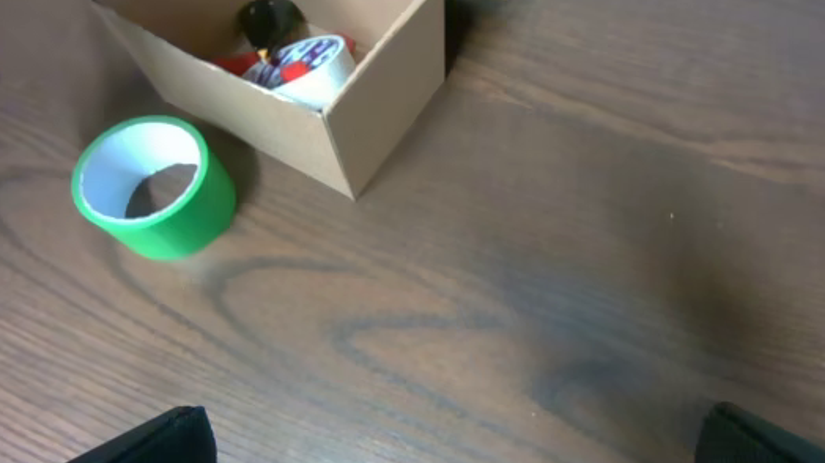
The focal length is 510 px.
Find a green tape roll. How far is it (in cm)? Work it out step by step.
Position in the image: (153, 142)
Edges: (101, 134), (209, 242)
Size in the image = √((209 - 101)² + (242 - 134)²) = 153 px
True size ≈ 10.0 cm
Depth = focal length × true size / size in the image = 510 × 10.0 / 153 = 33.3 cm
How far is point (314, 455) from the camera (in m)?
0.310
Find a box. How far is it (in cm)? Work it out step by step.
Position in the image: (167, 13)
Edges: (155, 87), (436, 87)
Size in the image = 436 - 155 = 281 px
True size ≈ 21.9 cm
Depth = focal length × true size / size in the image = 510 × 21.9 / 281 = 39.7 cm
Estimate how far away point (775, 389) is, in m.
0.324
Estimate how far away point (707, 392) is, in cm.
32.3
